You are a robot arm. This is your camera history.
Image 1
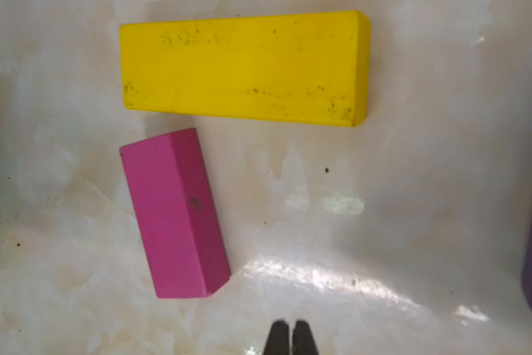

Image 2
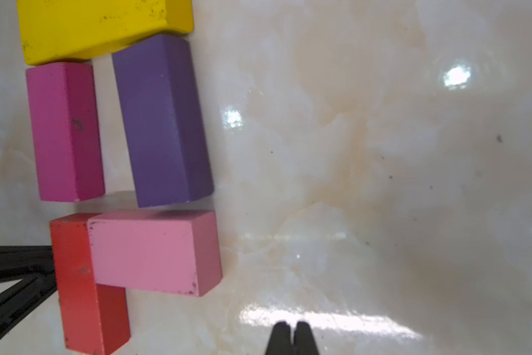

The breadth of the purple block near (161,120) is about thirty-two millimetres.
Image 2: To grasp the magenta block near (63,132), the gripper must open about thirty-two millimetres.
